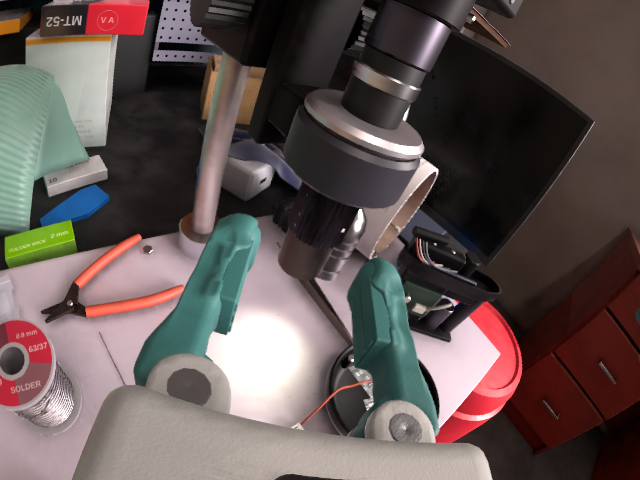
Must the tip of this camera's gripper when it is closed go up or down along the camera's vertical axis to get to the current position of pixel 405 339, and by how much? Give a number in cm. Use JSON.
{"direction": "down", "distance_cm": 2.3}

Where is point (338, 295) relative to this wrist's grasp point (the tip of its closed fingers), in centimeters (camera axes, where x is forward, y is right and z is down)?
(17.1, 2.2, 4.2)

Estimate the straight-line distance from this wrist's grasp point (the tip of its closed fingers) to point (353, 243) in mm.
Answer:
73

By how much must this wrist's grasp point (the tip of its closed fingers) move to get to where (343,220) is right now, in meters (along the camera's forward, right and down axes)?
(0.016, 0.015, -0.017)

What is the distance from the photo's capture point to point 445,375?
0.871ft

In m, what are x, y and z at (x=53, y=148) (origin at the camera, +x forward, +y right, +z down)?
(0.232, -0.260, -0.089)

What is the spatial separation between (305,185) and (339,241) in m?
0.032

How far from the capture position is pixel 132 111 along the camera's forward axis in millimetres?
433

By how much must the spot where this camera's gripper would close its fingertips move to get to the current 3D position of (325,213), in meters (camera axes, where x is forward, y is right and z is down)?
(0.013, 0.007, -0.020)

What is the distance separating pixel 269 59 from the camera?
0.433 ft

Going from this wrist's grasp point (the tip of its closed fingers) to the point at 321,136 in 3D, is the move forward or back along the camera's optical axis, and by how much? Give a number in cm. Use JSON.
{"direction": "back", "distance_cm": 1.7}

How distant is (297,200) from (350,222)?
2.6 cm

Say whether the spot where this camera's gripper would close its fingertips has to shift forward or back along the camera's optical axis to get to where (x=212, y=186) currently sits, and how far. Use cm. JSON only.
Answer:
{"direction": "forward", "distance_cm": 10.5}

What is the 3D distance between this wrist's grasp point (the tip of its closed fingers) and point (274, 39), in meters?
0.102

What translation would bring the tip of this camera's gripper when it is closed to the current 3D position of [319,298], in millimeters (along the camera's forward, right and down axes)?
(150, 5, 41)

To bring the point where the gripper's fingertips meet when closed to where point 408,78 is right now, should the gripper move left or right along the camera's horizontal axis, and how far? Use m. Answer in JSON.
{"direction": "right", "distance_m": 0.035}

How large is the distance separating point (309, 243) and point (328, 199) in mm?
25

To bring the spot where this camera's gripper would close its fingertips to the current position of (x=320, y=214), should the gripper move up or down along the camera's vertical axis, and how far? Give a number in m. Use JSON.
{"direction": "up", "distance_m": 0.019}

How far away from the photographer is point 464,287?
255 millimetres

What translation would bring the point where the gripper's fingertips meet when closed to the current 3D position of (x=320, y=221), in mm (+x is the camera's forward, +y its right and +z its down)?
(15, 5, -16)
